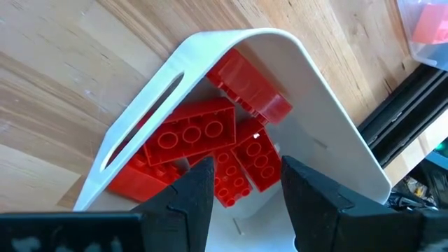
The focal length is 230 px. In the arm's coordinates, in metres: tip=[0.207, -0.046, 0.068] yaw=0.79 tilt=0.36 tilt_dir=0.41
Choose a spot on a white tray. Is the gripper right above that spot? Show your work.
White tray: pixel (318, 148)
Going straight down, the gripper lands at: (217, 117)
Gap right in the image ≈ 0.115 m
Gap up in the image ≈ -0.062 m
Image right, in the arm's axes = (cos(yaw), sin(yaw)) = (cos(0.79), sin(0.79)) = (0.704, 0.710)
Image up, in the arm's axes = (-sin(yaw), cos(yaw)) = (-0.710, 0.704)
Move = gap right × image right + gap up × image up = 0.115 × (0.704, 0.710) + (-0.062) × (-0.710, 0.704) = (0.125, 0.038) m
Target = tip + move = (0.207, -0.046) + (0.125, 0.038) = (0.332, -0.008) m
Length of the move = √(0.125² + 0.038²) = 0.131 m
Lined up (within 0.02 m)? 0.131 ≥ 0.02, so no
